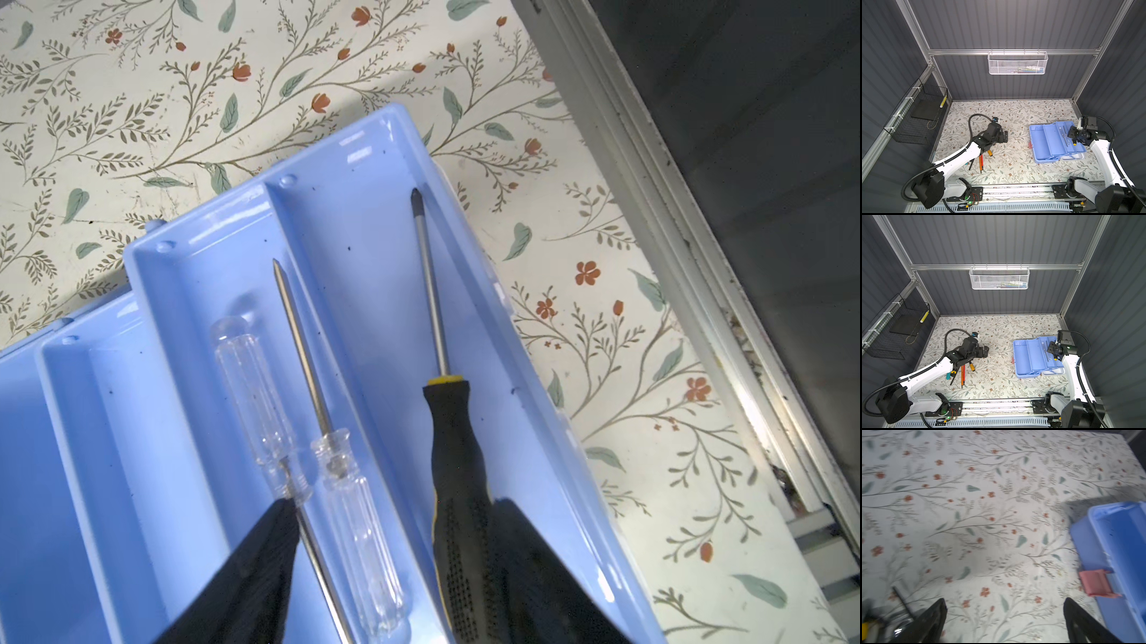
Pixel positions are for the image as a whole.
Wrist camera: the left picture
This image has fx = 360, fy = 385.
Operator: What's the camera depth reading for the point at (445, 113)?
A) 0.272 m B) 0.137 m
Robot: A
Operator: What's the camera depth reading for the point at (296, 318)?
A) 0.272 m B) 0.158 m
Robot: B
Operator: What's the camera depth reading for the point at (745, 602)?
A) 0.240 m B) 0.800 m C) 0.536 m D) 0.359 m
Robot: A
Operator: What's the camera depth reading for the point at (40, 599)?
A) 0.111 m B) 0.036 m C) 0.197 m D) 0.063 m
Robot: C
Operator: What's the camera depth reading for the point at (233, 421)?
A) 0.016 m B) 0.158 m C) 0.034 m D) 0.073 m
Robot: B
